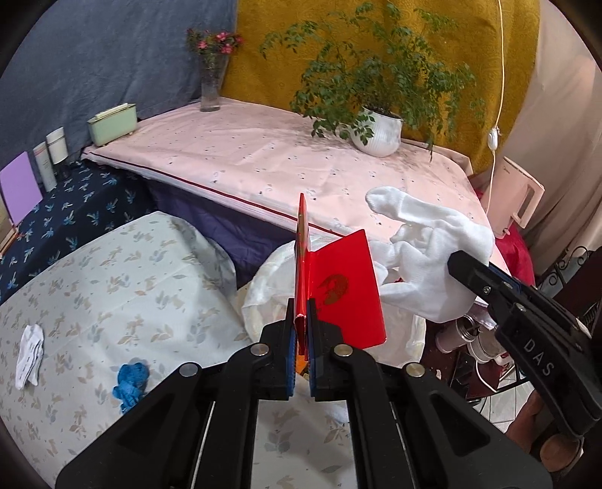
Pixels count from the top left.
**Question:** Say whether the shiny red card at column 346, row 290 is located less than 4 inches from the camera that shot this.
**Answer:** no

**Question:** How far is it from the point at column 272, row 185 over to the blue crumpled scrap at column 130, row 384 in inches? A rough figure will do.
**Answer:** 15 inches

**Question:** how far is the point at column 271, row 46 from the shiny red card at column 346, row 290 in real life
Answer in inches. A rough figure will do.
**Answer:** 41 inches

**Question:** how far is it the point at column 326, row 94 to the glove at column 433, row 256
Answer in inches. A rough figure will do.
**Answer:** 22 inches

